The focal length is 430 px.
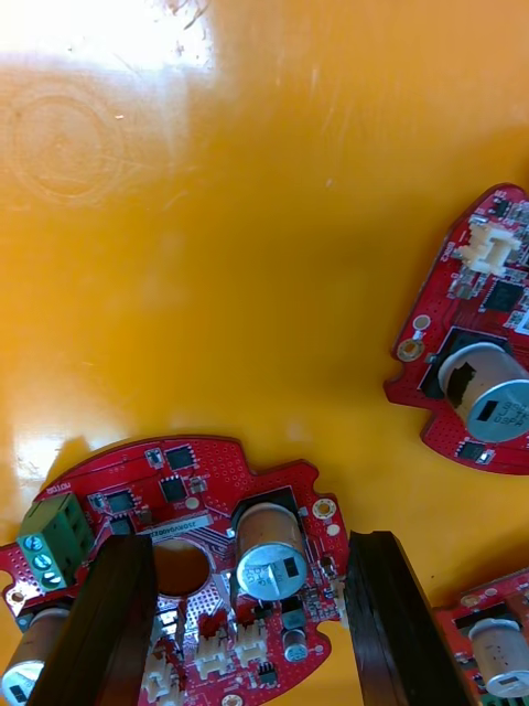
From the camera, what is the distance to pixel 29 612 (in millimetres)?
113

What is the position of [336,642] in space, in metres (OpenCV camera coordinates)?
(0.028, 0.102, 0.146)

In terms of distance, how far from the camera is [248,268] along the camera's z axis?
0.299 feet

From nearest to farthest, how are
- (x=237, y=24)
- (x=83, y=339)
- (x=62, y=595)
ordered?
(x=237, y=24), (x=83, y=339), (x=62, y=595)

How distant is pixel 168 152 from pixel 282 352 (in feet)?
0.16

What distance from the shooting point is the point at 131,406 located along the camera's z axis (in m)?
0.10

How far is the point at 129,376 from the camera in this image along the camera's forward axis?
99 mm

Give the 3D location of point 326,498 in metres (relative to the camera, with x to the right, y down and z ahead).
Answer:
(0.019, 0.040, 0.111)

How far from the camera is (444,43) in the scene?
0.08 m

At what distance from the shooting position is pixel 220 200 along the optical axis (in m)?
0.09

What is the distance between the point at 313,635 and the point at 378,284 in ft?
0.33

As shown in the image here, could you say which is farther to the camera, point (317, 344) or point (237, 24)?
point (317, 344)

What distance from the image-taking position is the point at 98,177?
0.08 metres

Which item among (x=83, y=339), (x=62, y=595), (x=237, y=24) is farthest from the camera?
(x=62, y=595)

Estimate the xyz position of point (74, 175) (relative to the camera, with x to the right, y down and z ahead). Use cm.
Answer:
(-3.4, -3.1, 8.1)

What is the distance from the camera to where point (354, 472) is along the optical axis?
0.12 metres

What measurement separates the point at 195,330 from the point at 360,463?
0.187 ft

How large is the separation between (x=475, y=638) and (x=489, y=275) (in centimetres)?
11.7

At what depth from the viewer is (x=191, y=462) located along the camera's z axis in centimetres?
10.5

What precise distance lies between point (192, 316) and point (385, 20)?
0.215 feet

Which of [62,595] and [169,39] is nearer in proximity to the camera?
[169,39]

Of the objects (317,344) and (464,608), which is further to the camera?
(464,608)

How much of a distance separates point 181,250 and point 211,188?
0.01 metres
